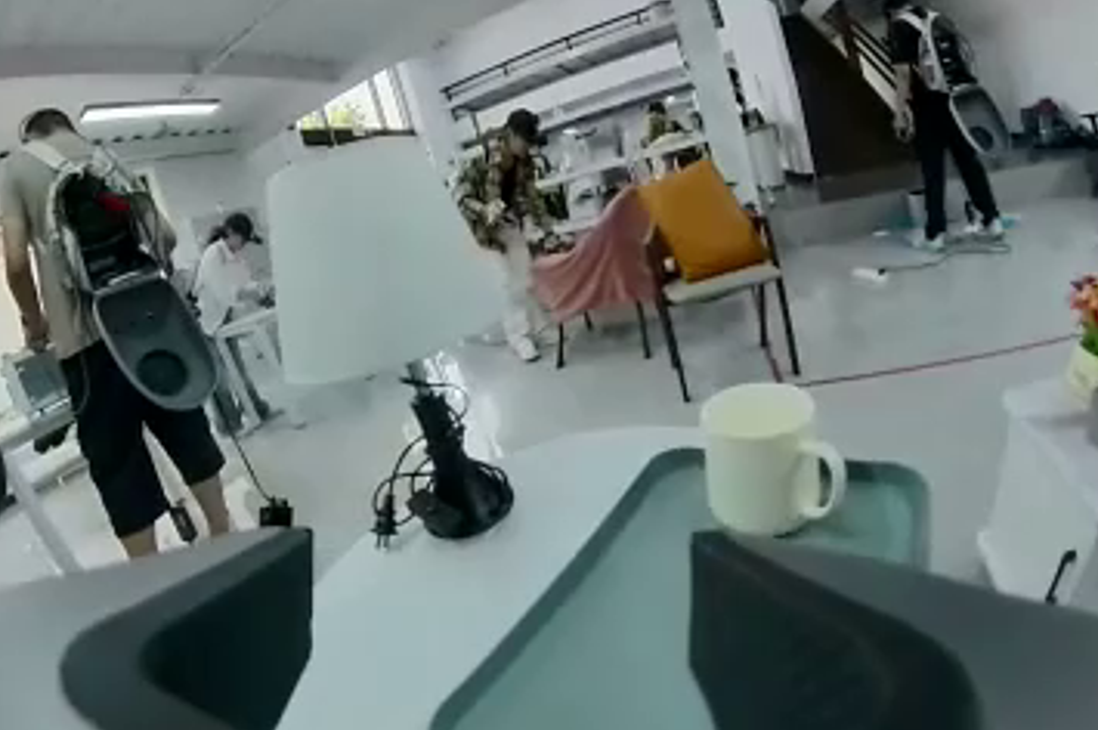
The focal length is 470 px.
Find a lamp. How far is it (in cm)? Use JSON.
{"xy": [372, 261], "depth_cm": 33.6}
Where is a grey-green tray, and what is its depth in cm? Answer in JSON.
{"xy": [579, 728], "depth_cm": 20.9}
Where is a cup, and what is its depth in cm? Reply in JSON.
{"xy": [762, 459], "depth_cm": 28.3}
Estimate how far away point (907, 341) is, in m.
1.526
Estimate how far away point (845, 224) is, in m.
3.105
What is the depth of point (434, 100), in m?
4.673
